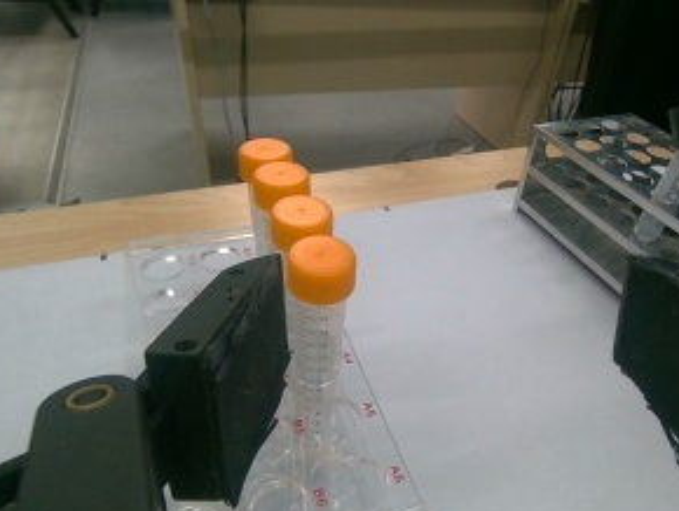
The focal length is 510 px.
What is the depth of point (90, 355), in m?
0.264
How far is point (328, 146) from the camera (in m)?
2.000
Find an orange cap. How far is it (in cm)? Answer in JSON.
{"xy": [321, 256], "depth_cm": 14.9}
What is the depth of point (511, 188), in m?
0.447
